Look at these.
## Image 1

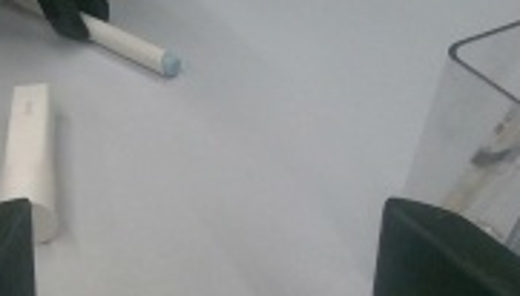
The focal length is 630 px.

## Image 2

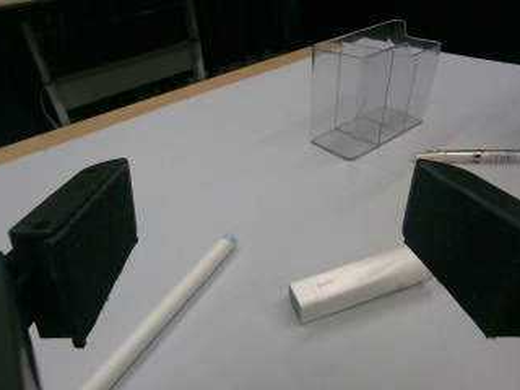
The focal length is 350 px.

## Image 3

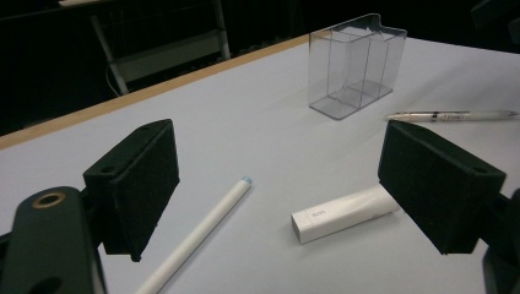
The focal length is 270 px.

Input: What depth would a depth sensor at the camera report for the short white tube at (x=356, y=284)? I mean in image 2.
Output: 21.7 centimetres
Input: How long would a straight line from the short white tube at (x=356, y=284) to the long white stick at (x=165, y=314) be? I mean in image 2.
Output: 12.1 centimetres
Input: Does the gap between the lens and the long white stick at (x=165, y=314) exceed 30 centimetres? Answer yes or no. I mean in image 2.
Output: No
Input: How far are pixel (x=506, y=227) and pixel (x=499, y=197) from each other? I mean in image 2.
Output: 1.1 centimetres
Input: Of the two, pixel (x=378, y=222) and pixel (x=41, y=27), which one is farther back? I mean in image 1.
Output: Pixel (x=41, y=27)
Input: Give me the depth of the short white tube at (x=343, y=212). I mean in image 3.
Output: 21.5 centimetres
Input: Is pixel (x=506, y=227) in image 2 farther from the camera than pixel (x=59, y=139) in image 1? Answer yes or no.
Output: No
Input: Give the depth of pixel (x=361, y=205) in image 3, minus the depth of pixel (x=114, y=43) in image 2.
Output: -171.5 centimetres
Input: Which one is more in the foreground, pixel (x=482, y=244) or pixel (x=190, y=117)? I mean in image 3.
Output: Pixel (x=482, y=244)
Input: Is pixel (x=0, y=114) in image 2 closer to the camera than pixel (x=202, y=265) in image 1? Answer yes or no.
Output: No
